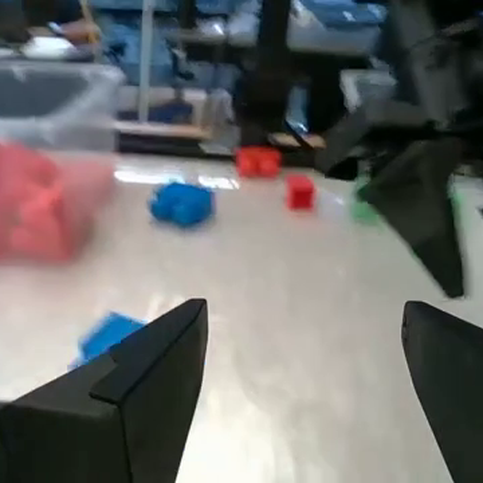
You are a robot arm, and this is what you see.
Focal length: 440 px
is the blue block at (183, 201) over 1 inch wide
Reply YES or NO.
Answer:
YES.
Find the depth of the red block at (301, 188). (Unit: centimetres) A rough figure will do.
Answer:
56 centimetres or so.
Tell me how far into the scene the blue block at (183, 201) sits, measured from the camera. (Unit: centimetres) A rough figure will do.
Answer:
Around 51 centimetres.
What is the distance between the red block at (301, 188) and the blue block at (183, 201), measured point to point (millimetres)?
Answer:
Just about 154 millimetres.
